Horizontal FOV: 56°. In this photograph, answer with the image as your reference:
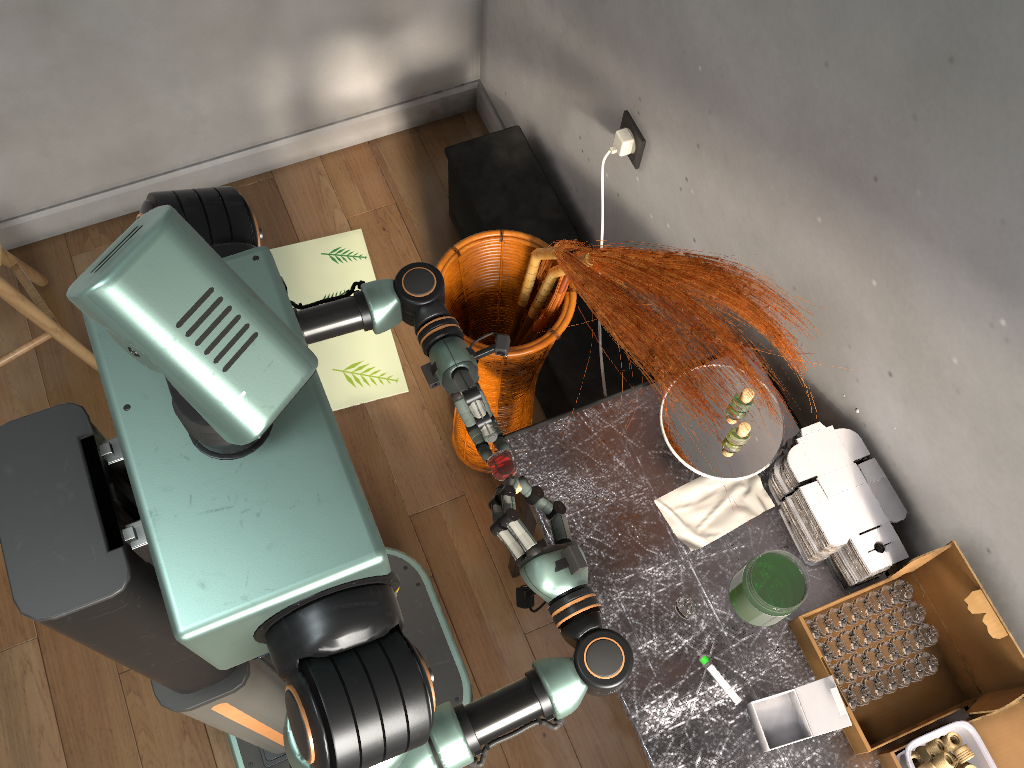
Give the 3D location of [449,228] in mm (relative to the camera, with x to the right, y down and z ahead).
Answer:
(-169, -421, 2611)

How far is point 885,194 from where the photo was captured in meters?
1.227

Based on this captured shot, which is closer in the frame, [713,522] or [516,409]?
[713,522]

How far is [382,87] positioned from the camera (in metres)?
2.579

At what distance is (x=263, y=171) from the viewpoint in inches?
104.45

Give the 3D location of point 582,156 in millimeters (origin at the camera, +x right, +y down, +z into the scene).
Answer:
(159, -513, 2173)

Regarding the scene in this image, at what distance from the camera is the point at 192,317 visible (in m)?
0.587

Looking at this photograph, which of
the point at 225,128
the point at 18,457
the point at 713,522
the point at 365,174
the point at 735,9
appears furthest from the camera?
the point at 365,174

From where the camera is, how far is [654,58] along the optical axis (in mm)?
1685

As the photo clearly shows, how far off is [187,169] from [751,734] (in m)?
1.973

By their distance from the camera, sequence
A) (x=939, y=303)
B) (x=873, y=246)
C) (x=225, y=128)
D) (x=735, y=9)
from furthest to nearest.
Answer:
(x=225, y=128) > (x=735, y=9) > (x=873, y=246) > (x=939, y=303)

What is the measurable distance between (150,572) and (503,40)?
74.12 inches

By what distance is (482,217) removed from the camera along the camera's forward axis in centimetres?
230.1

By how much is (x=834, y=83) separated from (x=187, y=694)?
1.112m

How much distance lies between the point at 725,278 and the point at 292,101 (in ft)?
5.109

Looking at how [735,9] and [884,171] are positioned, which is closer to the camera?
[884,171]

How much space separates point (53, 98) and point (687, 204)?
1454mm

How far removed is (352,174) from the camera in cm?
267.0

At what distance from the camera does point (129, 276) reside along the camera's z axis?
562 mm

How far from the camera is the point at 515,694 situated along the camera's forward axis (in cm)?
109.0

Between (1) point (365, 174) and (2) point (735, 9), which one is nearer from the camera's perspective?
(2) point (735, 9)

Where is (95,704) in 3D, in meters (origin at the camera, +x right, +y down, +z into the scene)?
(-0.888, 0.683, 2.056)

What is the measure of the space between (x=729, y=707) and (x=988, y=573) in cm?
40.2
